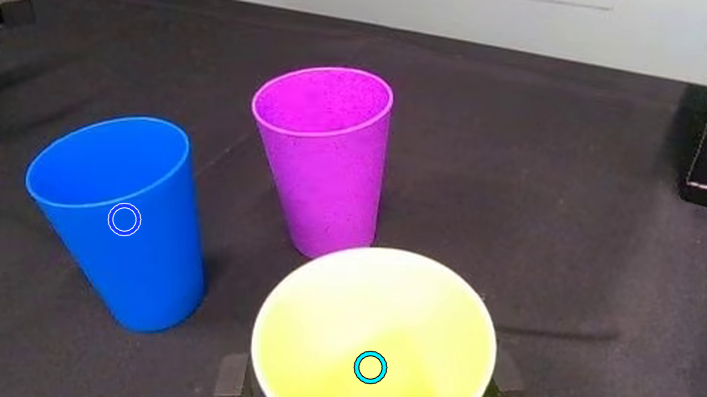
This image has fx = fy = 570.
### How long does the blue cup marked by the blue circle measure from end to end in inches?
3.7 inches.

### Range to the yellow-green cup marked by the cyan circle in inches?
7.2 inches.

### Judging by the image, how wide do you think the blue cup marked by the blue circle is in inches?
2.2 inches.

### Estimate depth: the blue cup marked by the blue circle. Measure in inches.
8.3 inches.

